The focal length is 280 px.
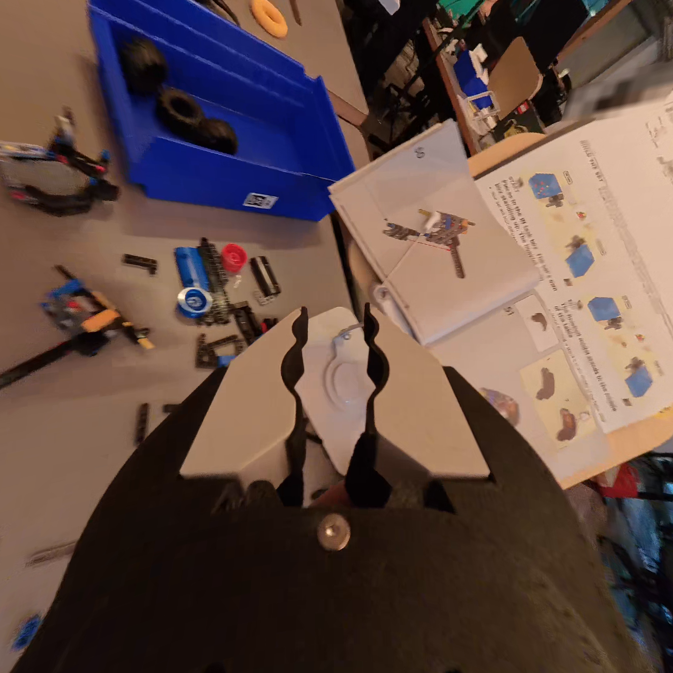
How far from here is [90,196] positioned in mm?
270

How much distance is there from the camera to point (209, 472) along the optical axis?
62 millimetres

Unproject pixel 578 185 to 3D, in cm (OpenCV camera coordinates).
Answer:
(23.2, -14.5, 27.1)

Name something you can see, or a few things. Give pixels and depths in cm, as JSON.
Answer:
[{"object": "blue bin", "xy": [204, 182], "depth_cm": 33.0}, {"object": "white stand", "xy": [342, 379], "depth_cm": 42.2}]

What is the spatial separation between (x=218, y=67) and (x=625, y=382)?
62.5 centimetres

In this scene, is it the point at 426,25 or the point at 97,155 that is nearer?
the point at 97,155

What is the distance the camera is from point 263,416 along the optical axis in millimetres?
75

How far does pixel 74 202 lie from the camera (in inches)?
10.37

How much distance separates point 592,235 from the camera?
0.897ft

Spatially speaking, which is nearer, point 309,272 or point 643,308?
point 643,308

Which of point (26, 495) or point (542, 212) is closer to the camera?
point (26, 495)

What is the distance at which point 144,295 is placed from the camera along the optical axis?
304 mm

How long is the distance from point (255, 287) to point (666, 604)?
3.94m

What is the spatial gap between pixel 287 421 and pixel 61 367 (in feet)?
0.94

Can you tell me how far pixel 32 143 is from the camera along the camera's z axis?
0.926ft

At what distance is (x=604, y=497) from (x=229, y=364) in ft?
14.73

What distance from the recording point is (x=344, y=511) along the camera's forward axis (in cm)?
5.2

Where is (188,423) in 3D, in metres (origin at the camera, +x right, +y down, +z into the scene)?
(-0.039, 0.023, 0.073)
